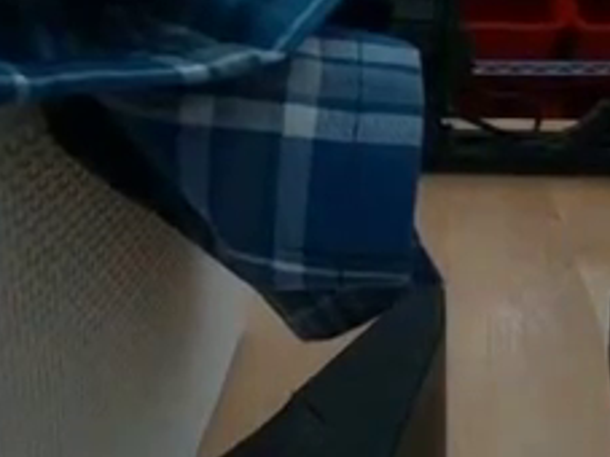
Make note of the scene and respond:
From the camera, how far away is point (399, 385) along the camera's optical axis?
7.8 centimetres

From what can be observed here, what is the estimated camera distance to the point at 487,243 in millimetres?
604

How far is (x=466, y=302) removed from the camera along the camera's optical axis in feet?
1.719

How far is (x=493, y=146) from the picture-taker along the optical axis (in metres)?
0.746

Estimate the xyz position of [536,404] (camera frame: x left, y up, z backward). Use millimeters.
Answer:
(-114, -87, -420)

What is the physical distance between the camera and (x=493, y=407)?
0.421 metres

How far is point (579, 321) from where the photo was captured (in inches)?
19.46

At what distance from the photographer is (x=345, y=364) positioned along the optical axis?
0.084 meters

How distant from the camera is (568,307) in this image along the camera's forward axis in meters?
0.509

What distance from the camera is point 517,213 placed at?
65.0 cm

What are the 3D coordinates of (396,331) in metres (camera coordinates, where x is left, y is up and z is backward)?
(-0.010, -0.011, -0.091)

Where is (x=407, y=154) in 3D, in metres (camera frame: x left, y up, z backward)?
(-0.022, 0.016, -0.183)
